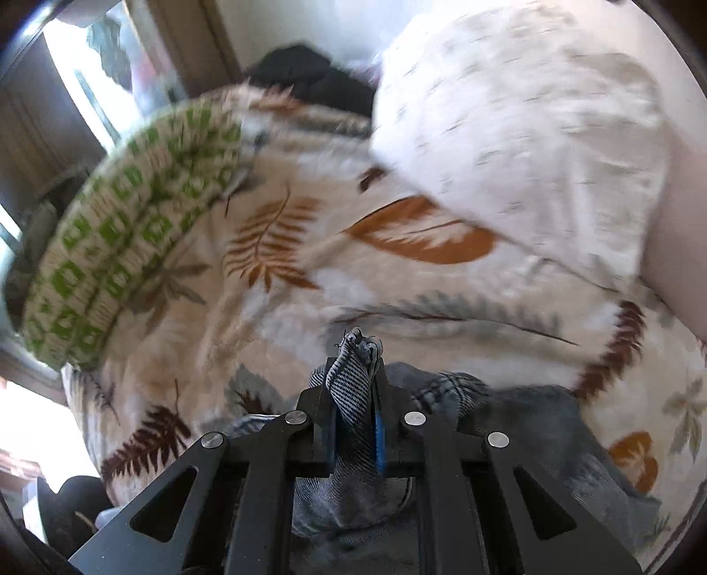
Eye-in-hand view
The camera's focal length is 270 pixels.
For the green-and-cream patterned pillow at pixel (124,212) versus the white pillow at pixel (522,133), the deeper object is the green-and-cream patterned pillow.
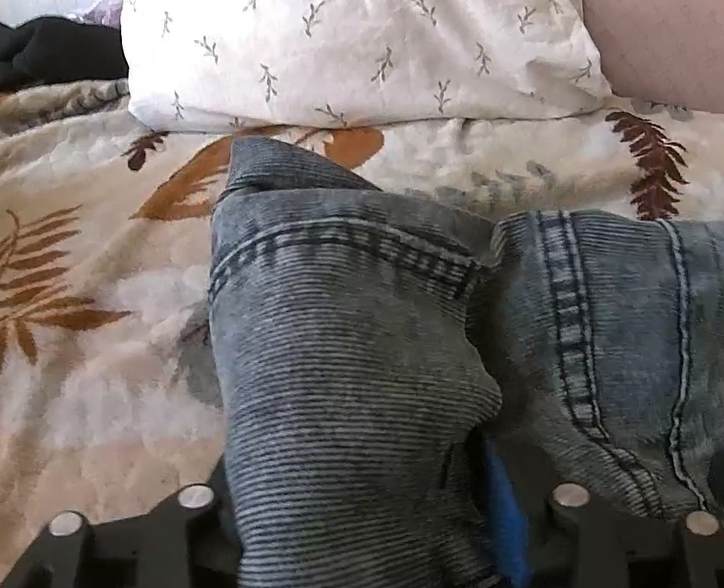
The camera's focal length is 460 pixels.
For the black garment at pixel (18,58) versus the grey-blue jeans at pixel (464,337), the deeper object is the black garment.
